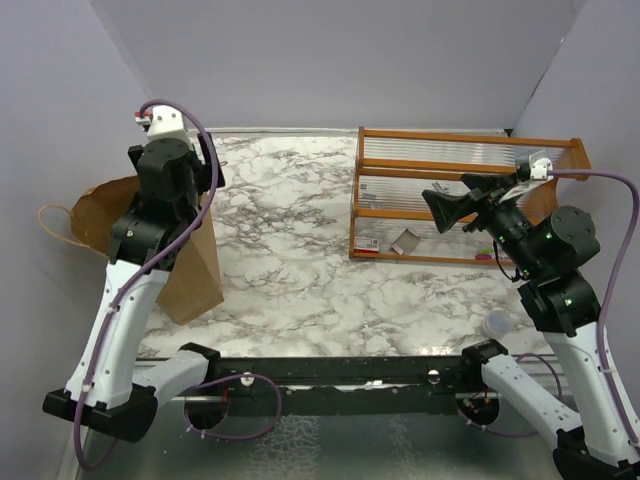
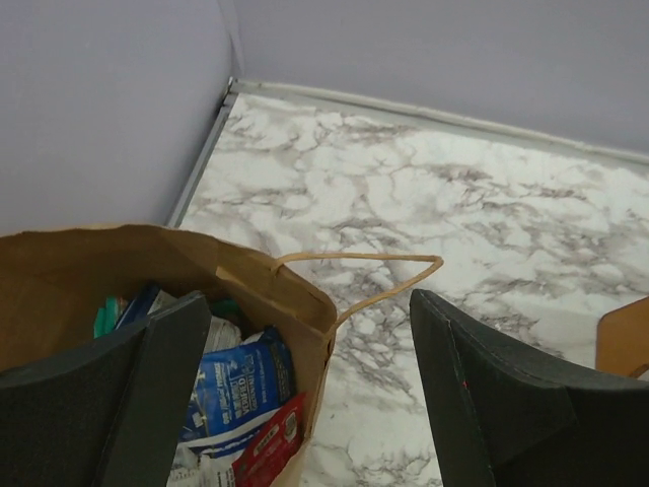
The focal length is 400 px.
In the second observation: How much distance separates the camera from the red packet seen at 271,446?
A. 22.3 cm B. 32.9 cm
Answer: B
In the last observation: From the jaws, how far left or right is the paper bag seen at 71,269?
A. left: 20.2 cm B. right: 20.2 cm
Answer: A
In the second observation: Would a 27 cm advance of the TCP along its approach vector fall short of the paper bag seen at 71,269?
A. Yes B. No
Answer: B
